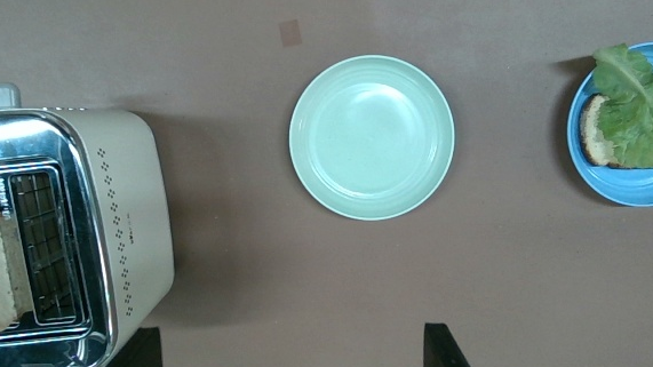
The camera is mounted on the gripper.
Reading the photo right to left like a line of Arabic text, do you come to the toaster seen at [74, 174] before or after the photo's centre?
after
In a list sorted by decreasing x-coordinate, would an object exactly at the image centre come after or before the toaster seen at [74, 174]?
before
